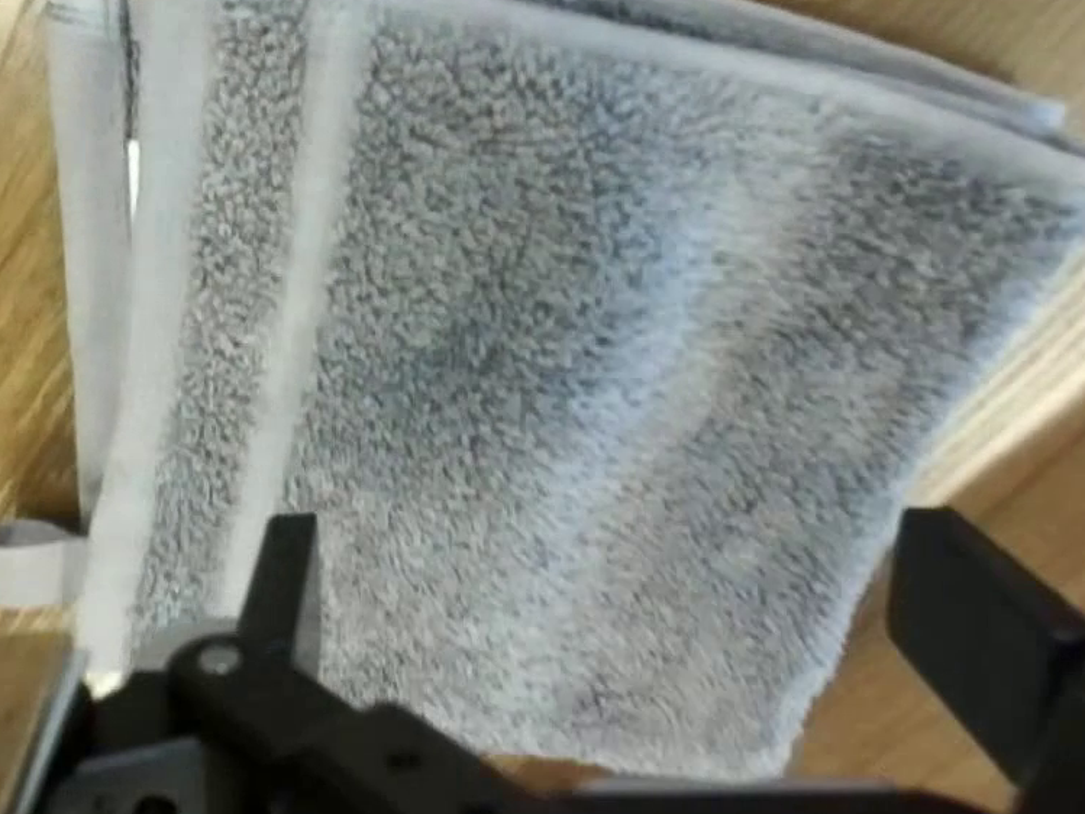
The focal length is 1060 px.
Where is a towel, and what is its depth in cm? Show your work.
Location: (590, 268)
Edge pixels: (129, 257), (924, 451)
Span in pixels = √((924 − 129)² + (451 − 257)²) = 818 px
Actual span ≈ 16.3 cm
Distance = focal length × actual span ÷ span in pixels = 1060 × 16.3 ÷ 818 = 21.1 cm
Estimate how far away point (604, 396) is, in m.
0.21
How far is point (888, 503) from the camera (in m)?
0.22
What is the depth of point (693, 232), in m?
0.20
